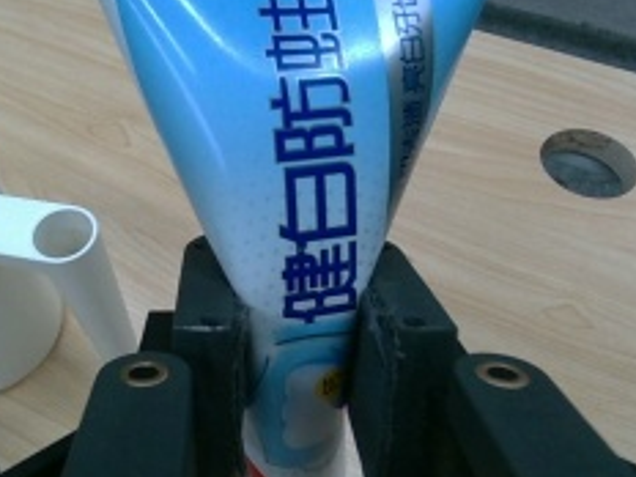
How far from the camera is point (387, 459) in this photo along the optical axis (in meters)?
0.081

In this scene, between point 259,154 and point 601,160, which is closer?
point 259,154

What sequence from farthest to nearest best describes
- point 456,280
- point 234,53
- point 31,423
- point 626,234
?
point 626,234
point 456,280
point 31,423
point 234,53

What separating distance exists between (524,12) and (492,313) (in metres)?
1.288

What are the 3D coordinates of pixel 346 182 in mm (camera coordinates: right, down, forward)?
(3, -7, 77)

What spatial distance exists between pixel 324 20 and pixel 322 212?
0.92 inches

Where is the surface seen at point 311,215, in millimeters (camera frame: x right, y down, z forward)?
(-1, -3, 77)

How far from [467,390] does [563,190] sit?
0.286 meters

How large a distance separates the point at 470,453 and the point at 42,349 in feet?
0.747

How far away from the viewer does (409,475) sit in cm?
8.2

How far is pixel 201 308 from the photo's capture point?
0.078 metres

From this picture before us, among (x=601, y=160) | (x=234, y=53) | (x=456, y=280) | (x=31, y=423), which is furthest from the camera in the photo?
(x=601, y=160)

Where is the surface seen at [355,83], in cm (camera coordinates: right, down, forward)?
(0.4, -1.9, 7.3)

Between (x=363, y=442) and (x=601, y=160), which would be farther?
(x=601, y=160)

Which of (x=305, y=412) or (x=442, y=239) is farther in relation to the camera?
(x=442, y=239)

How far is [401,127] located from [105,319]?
0.172 metres

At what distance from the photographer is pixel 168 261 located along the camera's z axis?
29.1 cm

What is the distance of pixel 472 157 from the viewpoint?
1.115 feet

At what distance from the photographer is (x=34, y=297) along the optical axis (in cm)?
22.9

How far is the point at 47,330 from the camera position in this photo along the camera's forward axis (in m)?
0.249

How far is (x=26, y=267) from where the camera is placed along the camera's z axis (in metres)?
0.179

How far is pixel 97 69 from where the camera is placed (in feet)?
1.209

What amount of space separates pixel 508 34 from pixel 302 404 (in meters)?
1.409
